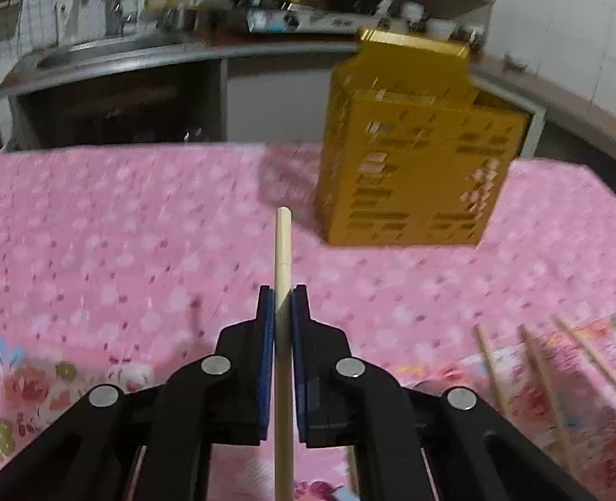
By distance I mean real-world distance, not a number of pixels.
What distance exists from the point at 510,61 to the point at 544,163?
1322 millimetres

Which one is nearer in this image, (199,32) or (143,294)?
(143,294)

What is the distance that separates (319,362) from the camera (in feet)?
0.283

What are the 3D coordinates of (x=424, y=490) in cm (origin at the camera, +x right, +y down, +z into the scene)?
(2.0, 4.0, 4.8)

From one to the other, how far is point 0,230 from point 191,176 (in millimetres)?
209

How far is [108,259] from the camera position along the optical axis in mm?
250

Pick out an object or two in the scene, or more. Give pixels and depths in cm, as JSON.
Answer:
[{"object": "yellow perforated utensil holder", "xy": [416, 163], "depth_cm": 25.3}, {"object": "pale wooden chopstick", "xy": [283, 258], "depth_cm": 12.6}, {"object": "pink floral tablecloth", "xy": [78, 245], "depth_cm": 25.5}]

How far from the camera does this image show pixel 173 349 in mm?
206

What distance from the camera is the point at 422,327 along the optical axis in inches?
9.52

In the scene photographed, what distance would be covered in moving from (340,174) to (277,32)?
3.042 feet

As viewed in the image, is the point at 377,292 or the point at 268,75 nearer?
the point at 377,292

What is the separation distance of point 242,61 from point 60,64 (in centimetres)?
52.7

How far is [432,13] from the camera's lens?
1.647 m

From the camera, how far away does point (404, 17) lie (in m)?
1.577

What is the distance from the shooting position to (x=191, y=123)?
3.832ft

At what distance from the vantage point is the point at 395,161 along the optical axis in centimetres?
25.0

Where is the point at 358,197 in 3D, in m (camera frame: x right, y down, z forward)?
(0.038, -0.039, 0.268)

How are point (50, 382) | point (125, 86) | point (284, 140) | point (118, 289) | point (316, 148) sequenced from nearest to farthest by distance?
point (50, 382), point (118, 289), point (316, 148), point (125, 86), point (284, 140)
